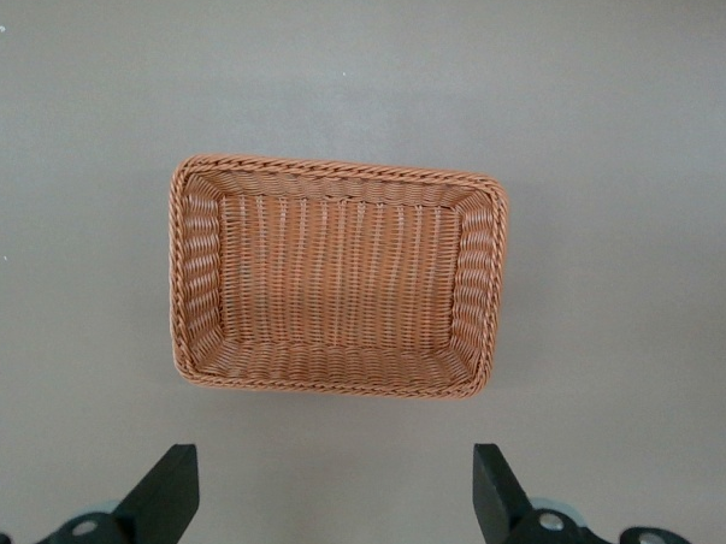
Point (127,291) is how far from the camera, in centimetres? Approx. 53.6 centimetres
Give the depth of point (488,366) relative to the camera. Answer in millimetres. Approx. 501 millimetres
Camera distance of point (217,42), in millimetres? Approx. 498 millimetres
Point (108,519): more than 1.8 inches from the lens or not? Yep
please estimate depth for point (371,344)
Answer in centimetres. Approx. 55.5 centimetres
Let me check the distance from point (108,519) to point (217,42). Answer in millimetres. Approx. 503 millimetres
